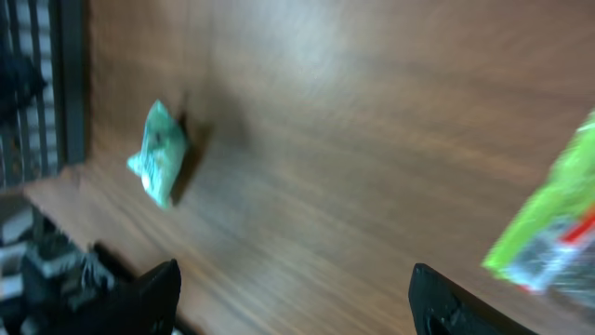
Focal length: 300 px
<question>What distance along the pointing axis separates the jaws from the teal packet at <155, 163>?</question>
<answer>24.3 centimetres</answer>
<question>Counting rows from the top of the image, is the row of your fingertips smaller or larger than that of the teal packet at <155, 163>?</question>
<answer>larger</answer>
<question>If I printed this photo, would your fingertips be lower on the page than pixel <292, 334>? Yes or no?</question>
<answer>no</answer>
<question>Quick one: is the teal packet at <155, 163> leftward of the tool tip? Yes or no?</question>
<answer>yes</answer>
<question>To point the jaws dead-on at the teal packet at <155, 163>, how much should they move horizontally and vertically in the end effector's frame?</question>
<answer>left 16.1 centimetres, down 6.9 centimetres</answer>
